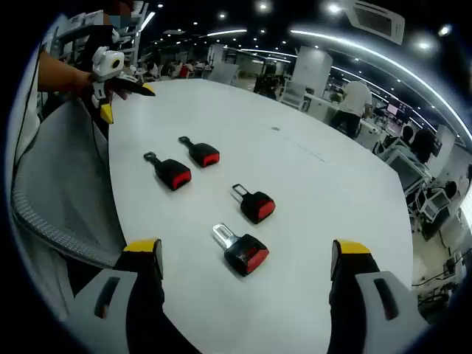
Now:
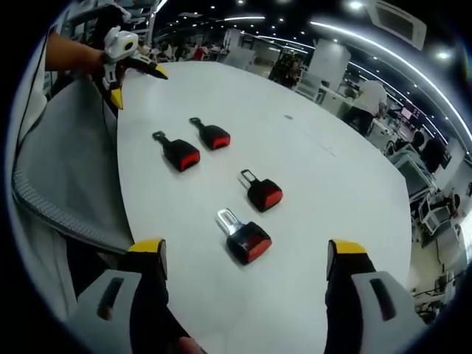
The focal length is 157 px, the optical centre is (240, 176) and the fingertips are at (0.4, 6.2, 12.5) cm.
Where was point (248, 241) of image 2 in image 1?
[245, 252]
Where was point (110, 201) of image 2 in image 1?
[105, 223]
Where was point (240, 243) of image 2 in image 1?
[238, 255]
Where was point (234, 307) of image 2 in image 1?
[238, 318]
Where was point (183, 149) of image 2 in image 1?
[174, 168]
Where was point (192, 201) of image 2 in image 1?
[187, 218]
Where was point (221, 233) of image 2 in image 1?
[218, 247]
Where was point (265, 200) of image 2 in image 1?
[258, 211]
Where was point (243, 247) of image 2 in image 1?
[240, 259]
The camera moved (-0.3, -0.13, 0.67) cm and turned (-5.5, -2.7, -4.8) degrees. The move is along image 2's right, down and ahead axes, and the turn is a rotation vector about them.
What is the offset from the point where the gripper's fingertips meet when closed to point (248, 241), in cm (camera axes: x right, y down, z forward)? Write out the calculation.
Match in image 1: (245, 252)
Lens distortion: small
With the camera's turn undone = (245, 252) rotated by (5.5, 2.7, 4.8) degrees = (247, 235)
Disparity in y = 235 - 241 = -6 px, too small to triangulate
Depth by eye: about 20.4 cm
Right of the camera: about 1.1 cm
Down from the camera: about 9.0 cm
Offset = (right, down, depth) - fingertips = (1.1, 9.0, 20.4) - (0.4, 6.2, 12.5) = (0.7, 2.8, 7.9) cm
Between the fingers? no
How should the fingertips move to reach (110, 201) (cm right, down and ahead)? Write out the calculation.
Match in image 1: (105, 223)
Lens distortion: too large to triangulate
Depth by eye: about 21.2 cm
Right of the camera: about -24.0 cm
Down from the camera: about 4.6 cm
Offset = (right, down, depth) - fingertips = (-24.0, 4.6, 21.2) - (0.4, 6.2, 12.5) = (-24.4, -1.6, 8.7) cm
Between the fingers? no
